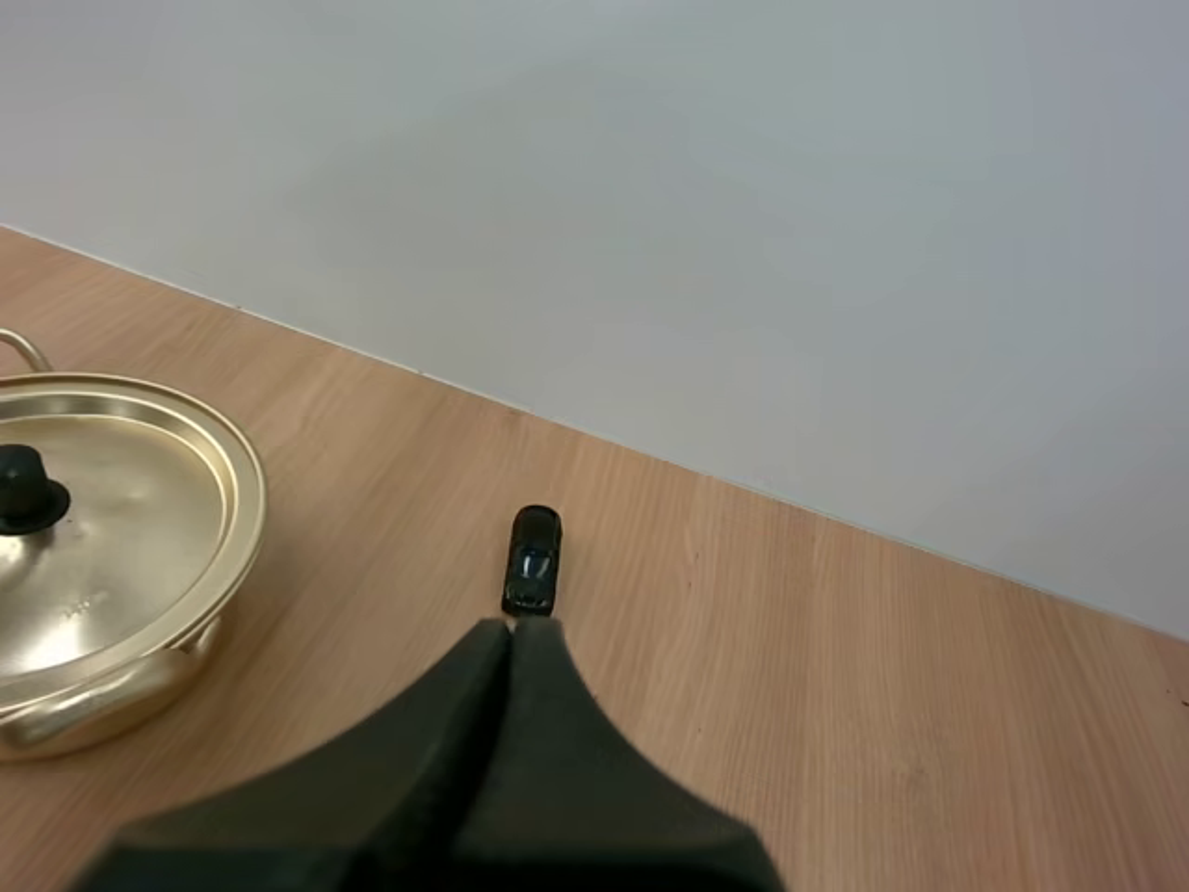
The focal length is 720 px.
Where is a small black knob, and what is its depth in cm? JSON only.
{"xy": [34, 500], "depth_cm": 26.2}
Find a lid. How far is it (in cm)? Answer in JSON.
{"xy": [130, 484], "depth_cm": 29.8}
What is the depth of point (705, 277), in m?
0.397
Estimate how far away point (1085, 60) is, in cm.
29.3
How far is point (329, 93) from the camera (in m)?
0.382
